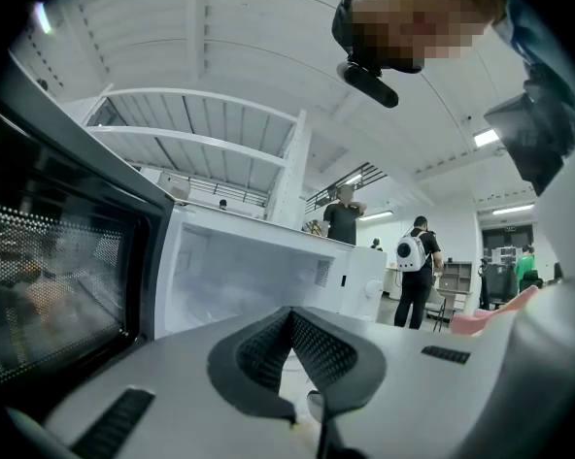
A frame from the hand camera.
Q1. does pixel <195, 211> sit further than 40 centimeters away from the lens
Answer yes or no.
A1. no

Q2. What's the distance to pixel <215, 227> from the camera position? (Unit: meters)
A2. It's about 0.208 meters away.

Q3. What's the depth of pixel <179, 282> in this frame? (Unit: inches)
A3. Somewhere near 11.2 inches.

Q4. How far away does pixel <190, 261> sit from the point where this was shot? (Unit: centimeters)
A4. Approximately 35.2 centimeters.

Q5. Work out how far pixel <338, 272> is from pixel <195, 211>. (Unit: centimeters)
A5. It's about 27.2 centimeters.

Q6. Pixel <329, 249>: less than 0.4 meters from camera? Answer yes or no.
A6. yes

